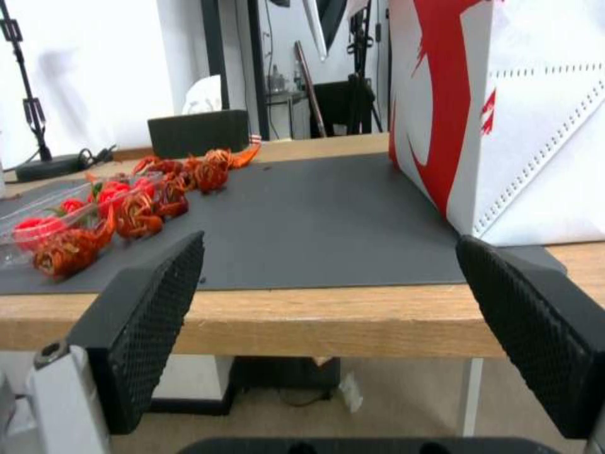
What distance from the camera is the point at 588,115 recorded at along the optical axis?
0.20 meters

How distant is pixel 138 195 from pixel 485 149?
1.132 feet

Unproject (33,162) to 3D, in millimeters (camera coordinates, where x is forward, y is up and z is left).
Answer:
(737, 118, 664)

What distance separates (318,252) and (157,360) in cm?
17.0

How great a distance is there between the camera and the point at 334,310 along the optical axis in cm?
18.3

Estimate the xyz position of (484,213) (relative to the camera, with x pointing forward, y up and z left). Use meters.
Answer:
(0.220, 0.007, -0.132)

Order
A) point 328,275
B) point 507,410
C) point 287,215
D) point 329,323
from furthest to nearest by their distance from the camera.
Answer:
point 507,410 → point 287,215 → point 328,275 → point 329,323

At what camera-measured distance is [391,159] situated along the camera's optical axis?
48.0 centimetres

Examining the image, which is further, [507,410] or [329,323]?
[507,410]

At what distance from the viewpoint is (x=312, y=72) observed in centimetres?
264.4

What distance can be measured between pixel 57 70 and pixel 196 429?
0.95 m

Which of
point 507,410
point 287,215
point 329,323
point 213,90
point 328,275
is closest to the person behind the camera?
point 329,323

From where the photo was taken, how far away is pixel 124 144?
34.07 inches

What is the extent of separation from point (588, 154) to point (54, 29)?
1127 millimetres

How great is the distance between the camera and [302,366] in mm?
1217

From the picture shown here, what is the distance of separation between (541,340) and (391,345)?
100 millimetres

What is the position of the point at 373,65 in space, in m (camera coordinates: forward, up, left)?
(2.413, 0.964, -0.558)

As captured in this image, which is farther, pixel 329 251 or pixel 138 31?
pixel 138 31

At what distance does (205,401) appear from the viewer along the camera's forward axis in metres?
1.10

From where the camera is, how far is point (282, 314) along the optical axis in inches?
7.30

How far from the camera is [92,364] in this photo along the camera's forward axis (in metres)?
0.07

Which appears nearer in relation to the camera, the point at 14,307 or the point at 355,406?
the point at 14,307

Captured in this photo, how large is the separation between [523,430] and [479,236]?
3.401 ft
